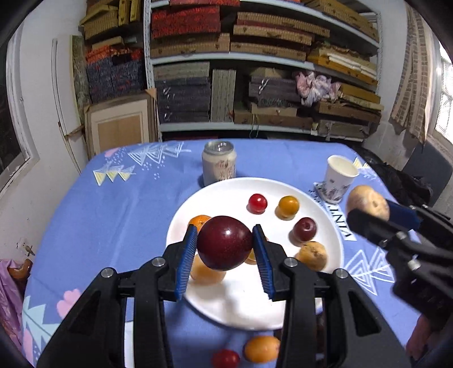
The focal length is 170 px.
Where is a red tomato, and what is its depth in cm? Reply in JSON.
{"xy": [257, 206], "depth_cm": 28.5}
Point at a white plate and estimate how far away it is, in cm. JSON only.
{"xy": [238, 302], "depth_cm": 18.1}
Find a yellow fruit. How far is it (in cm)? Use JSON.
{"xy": [202, 274], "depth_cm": 18.9}
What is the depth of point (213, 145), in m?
0.32
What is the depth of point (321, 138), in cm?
124.0
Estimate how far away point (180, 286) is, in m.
0.07
